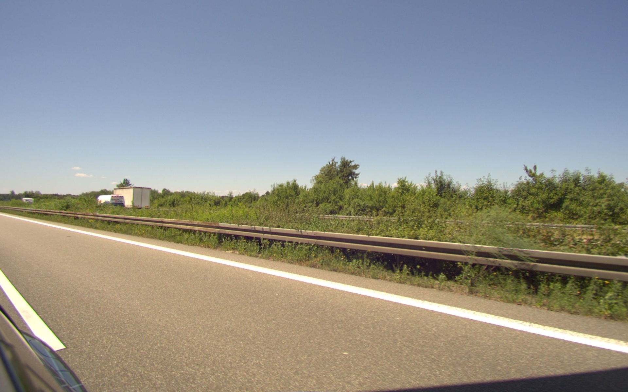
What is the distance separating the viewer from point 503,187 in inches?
1174

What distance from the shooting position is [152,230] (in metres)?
12.9

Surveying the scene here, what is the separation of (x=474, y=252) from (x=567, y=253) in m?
1.18

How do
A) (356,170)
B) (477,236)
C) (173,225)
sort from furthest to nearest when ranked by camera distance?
(356,170), (173,225), (477,236)

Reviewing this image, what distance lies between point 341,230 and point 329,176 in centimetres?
6702

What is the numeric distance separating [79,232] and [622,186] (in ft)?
111

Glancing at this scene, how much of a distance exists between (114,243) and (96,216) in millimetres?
8775

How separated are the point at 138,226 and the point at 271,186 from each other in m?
35.8

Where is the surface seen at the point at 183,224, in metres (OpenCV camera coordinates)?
(-4.54, 1.03, 11.78)

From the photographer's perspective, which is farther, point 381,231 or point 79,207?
point 79,207

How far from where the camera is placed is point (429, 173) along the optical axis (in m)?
36.1

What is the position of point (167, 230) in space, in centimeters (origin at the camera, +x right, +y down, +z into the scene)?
(-564, 139, 1300)

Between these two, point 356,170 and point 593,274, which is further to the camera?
point 356,170

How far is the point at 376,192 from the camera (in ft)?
114

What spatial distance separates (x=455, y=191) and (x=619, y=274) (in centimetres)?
3056

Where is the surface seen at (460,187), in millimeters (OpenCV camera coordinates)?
(14933, -774, 32251)

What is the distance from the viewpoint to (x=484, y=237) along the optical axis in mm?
6048

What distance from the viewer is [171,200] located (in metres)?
70.7

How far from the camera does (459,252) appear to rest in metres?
5.47

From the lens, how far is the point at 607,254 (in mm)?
4289

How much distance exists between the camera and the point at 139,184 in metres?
47.2

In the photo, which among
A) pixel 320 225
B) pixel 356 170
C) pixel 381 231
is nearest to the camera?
pixel 381 231

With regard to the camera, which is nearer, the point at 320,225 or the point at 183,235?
the point at 320,225
